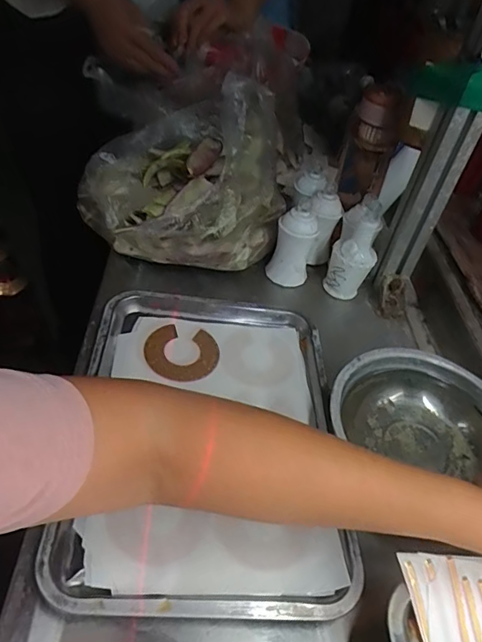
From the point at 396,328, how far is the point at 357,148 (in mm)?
287

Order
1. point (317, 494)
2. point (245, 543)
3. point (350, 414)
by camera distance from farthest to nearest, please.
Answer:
point (350, 414) > point (245, 543) > point (317, 494)

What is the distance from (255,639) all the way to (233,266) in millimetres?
428

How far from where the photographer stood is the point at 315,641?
364mm

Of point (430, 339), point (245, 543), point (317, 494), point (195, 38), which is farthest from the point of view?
point (195, 38)

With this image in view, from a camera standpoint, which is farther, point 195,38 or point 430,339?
point 195,38

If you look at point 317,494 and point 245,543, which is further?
point 245,543

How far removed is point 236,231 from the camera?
0.616 meters

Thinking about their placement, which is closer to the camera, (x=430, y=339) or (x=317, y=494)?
(x=317, y=494)

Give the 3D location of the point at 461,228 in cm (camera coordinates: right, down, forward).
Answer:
(39.0, -16.3, 82.7)

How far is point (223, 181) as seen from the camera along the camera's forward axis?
0.611 m

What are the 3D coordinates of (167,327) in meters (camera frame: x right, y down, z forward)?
(-0.089, 0.008, 0.571)

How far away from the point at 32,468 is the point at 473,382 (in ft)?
1.520

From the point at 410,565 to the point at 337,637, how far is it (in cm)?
8.7

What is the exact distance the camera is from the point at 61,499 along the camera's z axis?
23.7 centimetres

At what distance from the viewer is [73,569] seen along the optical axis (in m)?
0.363

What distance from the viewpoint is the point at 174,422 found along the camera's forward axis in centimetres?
27.5

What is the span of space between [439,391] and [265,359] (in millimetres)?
195

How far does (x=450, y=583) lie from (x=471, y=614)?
23mm

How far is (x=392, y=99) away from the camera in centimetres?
61.4

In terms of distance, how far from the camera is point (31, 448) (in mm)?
216

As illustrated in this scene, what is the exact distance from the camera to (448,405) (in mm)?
510

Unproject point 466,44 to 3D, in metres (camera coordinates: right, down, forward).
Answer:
(0.238, -0.292, 0.494)
